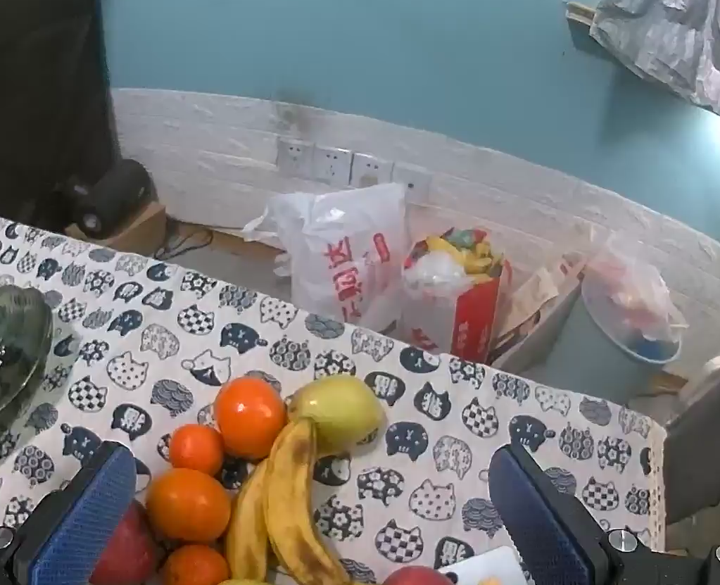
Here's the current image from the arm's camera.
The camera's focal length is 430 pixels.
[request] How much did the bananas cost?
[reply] Can't tell from the photo.
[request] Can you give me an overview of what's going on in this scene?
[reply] A gripper with two blue-padded fingers is held over a table covered in a cat-patterned cloth, with bananas and various round fruits gathered on it. Behind the table, bags, a red box and a bin stand along a white brick-textured lower wall. The upper part of the wall is painted blue.
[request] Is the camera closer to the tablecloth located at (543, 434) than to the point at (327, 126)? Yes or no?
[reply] yes
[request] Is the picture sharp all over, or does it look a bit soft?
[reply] It looks a bit soft, with fine details smoothed over, especially in the background.
